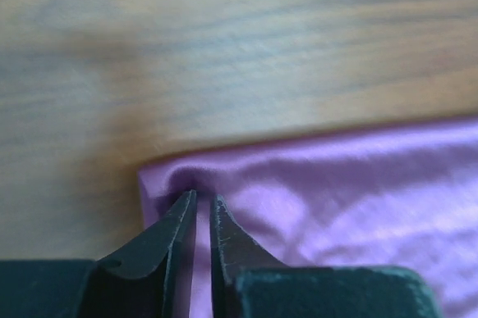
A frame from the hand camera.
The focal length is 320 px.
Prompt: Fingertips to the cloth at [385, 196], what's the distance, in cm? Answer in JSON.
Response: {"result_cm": 11.9}

